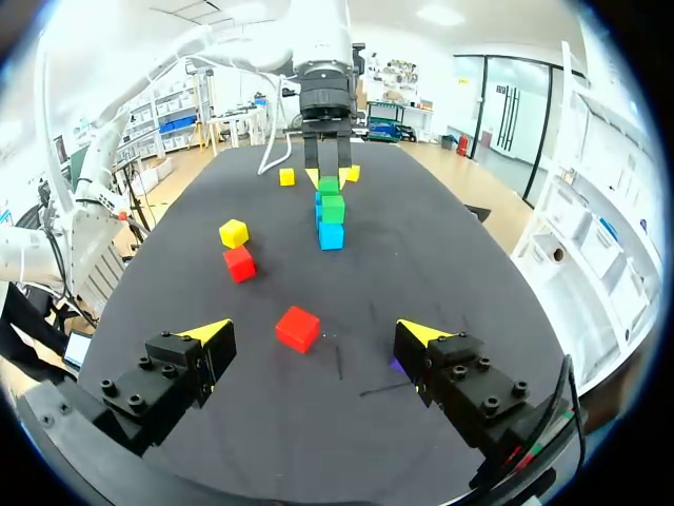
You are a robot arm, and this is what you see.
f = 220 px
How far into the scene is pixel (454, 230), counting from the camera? 36.4 centimeters
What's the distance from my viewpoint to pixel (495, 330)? 20.4 centimeters
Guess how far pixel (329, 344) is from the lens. 20.9 centimeters
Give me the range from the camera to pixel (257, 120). 289.5 centimeters
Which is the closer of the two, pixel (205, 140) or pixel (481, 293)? pixel (481, 293)
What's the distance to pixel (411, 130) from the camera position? 389.2 centimeters
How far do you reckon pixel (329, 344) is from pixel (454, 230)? 31.3 centimeters
